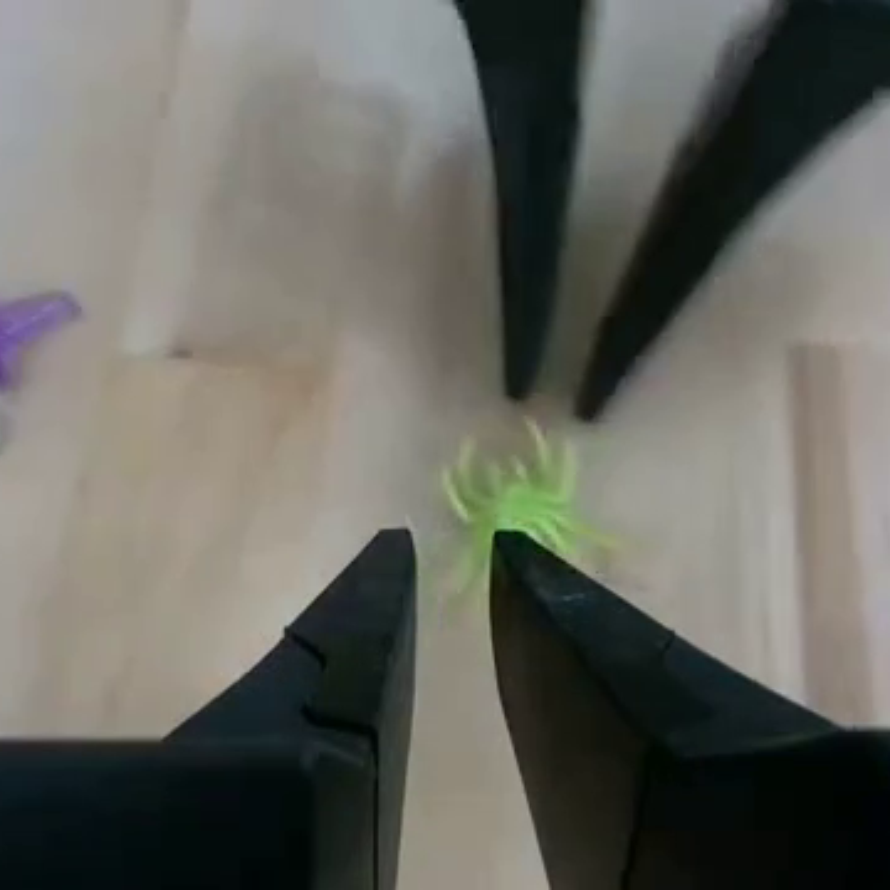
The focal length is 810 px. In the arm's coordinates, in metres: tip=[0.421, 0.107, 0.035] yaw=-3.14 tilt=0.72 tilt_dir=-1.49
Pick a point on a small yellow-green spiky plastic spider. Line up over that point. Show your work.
Small yellow-green spiky plastic spider: pixel (510, 495)
Where the gripper would land: (466, 613)
Offset right in the image ≈ 0.008 m
Offset up in the image ≈ 0.021 m
Image right, in the arm's axes = (cos(yaw), sin(yaw)) = (cos(-3.14), sin(-3.14)) = (-1.000, -0.002)
Image up, in the arm's axes = (-sin(yaw), cos(yaw)) = (0.002, -1.000)
Move = offset right × image right + offset up × image up = 0.008 × (-1.000, -0.002) + 0.021 × (0.002, -1.000) = (-0.008, -0.021) m
Target = tip + move = (0.421, 0.107) + (-0.008, -0.021) = (0.413, 0.086) m
Length of the move = √((-0.008)² + (-0.021)²) = 0.022 m
Lined up already (within 0.02 m)? 0.022 ≥ 0.02, so no
